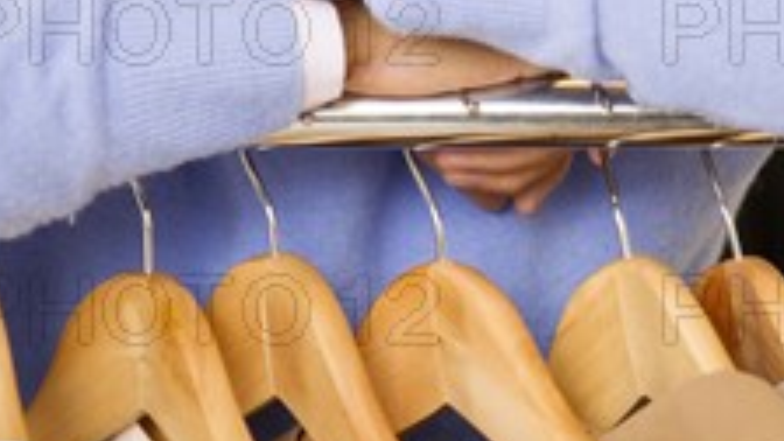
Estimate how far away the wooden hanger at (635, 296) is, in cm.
166.8
